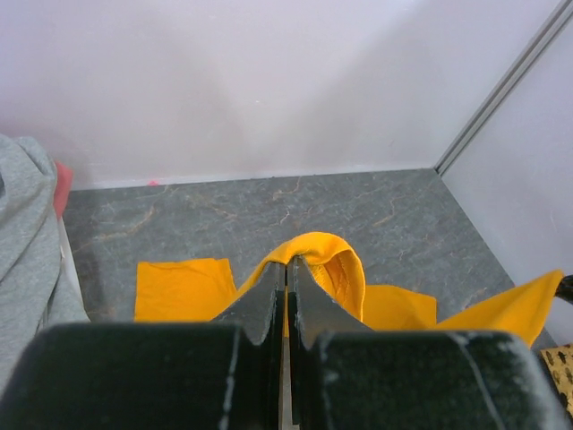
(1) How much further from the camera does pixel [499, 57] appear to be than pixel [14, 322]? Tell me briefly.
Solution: About 13.1 inches further away.
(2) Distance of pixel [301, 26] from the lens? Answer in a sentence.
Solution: The camera is 22.4 inches from pixel [301, 26].
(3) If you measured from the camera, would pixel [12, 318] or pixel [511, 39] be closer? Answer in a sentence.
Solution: It's pixel [12, 318].
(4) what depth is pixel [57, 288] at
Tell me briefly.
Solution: 17.9 inches from the camera.
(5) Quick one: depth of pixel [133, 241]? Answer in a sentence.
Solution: That's 25.4 inches.
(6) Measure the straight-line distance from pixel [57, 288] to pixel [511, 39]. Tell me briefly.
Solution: Roughly 36.9 inches.
